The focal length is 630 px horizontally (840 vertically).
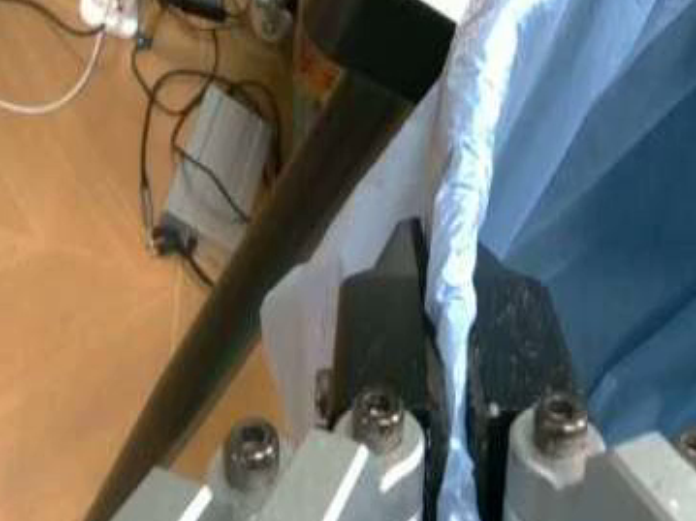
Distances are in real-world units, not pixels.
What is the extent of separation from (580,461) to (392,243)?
53mm

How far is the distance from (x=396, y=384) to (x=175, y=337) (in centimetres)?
93.1

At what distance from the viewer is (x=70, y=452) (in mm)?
843

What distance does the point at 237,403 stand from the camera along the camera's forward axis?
38.88 inches

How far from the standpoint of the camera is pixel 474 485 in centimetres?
9.5

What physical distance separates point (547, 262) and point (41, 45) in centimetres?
107.3

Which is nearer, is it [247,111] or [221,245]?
[221,245]

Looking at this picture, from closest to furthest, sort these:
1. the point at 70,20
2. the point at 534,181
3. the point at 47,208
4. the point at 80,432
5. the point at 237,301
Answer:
the point at 534,181 < the point at 237,301 < the point at 80,432 < the point at 47,208 < the point at 70,20

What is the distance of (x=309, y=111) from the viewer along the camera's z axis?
123.1 centimetres

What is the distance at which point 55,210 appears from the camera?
972mm

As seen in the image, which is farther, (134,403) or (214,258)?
(214,258)

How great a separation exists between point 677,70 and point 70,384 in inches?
34.06

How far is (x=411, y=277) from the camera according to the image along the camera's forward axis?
11.3 centimetres

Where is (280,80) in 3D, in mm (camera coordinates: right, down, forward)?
(-141, -285, 1340)

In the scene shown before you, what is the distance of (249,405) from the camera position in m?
0.995

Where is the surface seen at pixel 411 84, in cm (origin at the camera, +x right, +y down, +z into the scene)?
(2.8, -5.7, 27.1)

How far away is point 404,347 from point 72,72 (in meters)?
1.123

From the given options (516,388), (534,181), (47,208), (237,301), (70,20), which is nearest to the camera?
(516,388)

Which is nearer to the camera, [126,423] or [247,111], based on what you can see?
[126,423]

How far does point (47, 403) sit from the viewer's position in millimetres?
854

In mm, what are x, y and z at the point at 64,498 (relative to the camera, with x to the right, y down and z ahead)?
(-358, 227, 816)

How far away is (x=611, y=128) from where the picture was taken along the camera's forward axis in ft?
0.613
